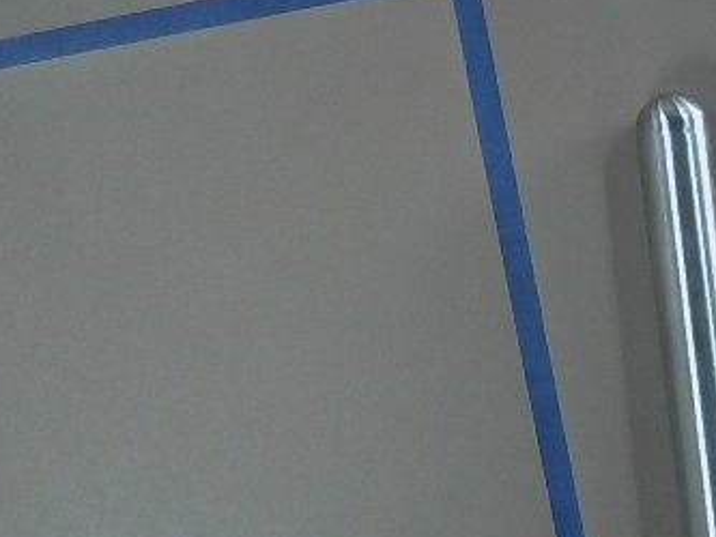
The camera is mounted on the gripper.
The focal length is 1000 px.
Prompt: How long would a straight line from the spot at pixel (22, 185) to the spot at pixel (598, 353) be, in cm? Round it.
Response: roughly 21 centimeters

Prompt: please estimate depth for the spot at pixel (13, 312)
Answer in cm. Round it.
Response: roughly 37 centimeters

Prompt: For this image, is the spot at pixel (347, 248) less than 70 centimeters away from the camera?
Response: yes

